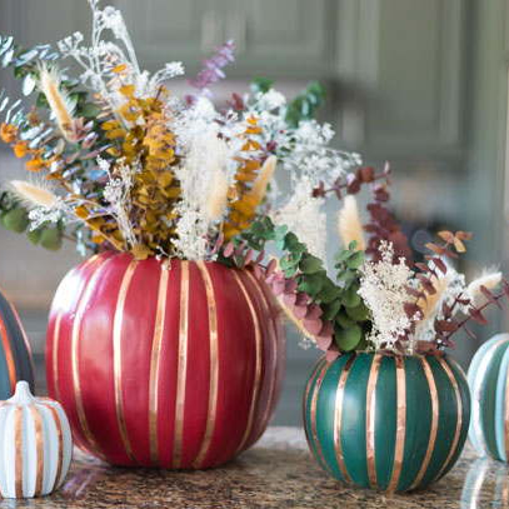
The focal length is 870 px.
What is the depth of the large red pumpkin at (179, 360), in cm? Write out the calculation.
Endpoints: (46, 360), (284, 360)
Real size ≈ 21.6 cm
Size in pixels = 284 - 46 = 238 px
Depth = focal length · real size / size in pixels = 870 · 21.6 / 238 = 79.0 cm
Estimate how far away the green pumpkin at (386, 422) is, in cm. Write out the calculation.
Endpoints: (302, 418), (471, 418)
Real size ≈ 14.2 cm
Size in pixels = 471 - 302 = 169 px
Depth = focal length · real size / size in pixels = 870 · 14.2 / 169 = 73.1 cm
